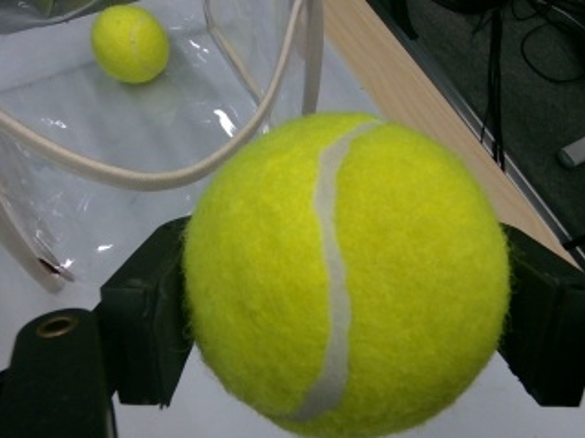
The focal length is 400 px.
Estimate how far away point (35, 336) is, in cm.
6.2
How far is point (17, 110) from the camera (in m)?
0.36
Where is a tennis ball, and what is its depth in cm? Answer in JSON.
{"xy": [346, 265], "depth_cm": 6.0}
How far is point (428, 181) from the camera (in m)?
0.07
